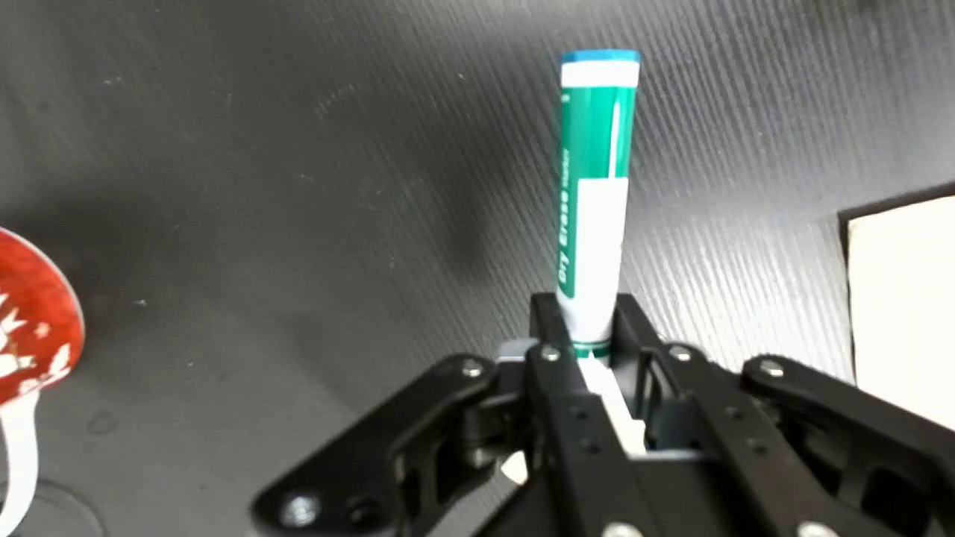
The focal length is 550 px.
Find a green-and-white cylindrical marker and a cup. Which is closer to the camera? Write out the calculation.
Green-and-white cylindrical marker: at (598, 71), depth ~ 12.9 cm
Cup: at (41, 315), depth ~ 23.4 cm
Compare the depths: 12.9 < 23.4
Closer: green-and-white cylindrical marker
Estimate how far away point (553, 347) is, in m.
0.130
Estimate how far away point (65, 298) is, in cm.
24.7
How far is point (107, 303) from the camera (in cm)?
26.0
